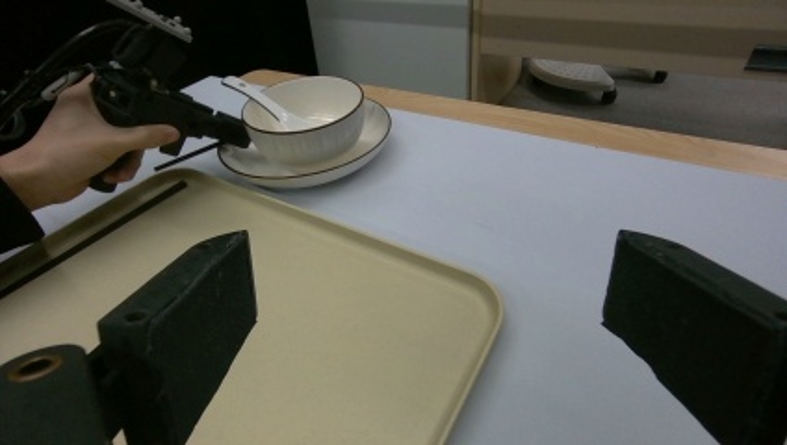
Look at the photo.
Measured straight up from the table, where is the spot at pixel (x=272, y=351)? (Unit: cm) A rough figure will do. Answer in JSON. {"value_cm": 0}
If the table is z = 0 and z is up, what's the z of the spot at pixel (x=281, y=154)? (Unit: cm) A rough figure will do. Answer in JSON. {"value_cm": 5}
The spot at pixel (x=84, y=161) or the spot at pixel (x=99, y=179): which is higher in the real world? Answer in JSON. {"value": "spot at pixel (x=84, y=161)"}
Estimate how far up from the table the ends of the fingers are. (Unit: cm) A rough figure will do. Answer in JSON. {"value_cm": 14}
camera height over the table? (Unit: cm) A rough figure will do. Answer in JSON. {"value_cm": 22}
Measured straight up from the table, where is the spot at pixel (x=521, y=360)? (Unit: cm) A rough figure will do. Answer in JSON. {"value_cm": 0}
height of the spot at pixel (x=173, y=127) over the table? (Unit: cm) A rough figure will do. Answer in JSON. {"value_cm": 8}
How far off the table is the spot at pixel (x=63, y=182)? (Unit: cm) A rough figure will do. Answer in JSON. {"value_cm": 6}
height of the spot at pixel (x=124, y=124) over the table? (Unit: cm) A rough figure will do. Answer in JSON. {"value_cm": 9}
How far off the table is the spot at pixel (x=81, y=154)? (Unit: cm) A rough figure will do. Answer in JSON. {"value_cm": 8}
